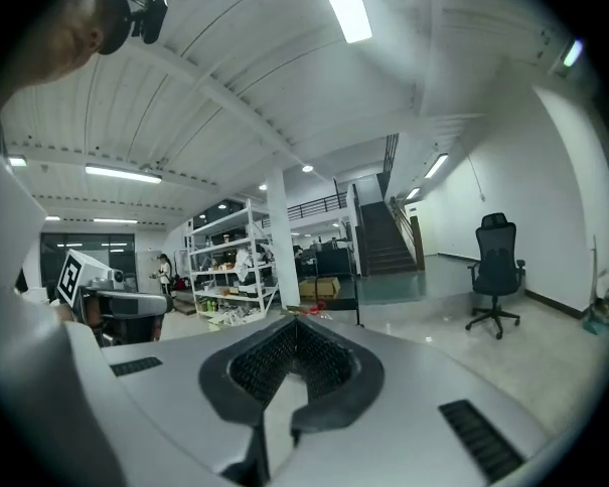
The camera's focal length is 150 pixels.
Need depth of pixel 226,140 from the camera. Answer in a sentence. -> I'd say 1.81 m.
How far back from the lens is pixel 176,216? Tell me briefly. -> Depth: 3.86 m.
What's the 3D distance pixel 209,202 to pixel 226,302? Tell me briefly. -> ~2.44 m
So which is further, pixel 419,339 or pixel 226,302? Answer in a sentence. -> Pixel 226,302 is further away.
